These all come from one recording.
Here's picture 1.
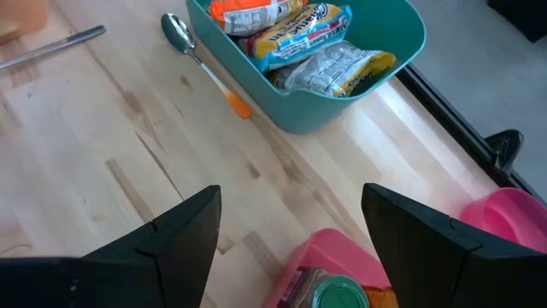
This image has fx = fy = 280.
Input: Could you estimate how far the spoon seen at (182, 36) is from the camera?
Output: 13.9 inches
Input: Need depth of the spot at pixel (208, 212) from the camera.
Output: 3.5 inches
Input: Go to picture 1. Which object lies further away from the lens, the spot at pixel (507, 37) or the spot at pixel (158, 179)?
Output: the spot at pixel (507, 37)
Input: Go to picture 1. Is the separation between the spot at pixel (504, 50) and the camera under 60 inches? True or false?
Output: false
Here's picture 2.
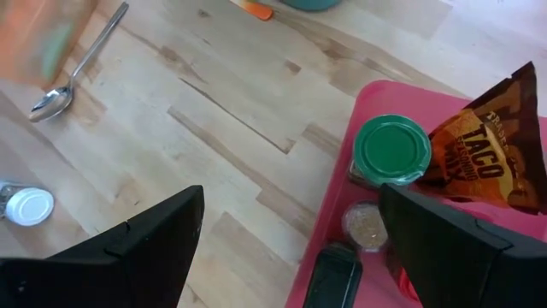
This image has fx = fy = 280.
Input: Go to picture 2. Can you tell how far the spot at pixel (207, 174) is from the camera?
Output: 12.3 inches
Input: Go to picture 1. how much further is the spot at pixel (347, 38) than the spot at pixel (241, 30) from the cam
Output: 2.7 inches
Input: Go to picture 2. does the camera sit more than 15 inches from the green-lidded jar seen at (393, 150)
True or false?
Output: false
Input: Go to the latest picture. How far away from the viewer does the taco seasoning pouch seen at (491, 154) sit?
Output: 6.9 inches
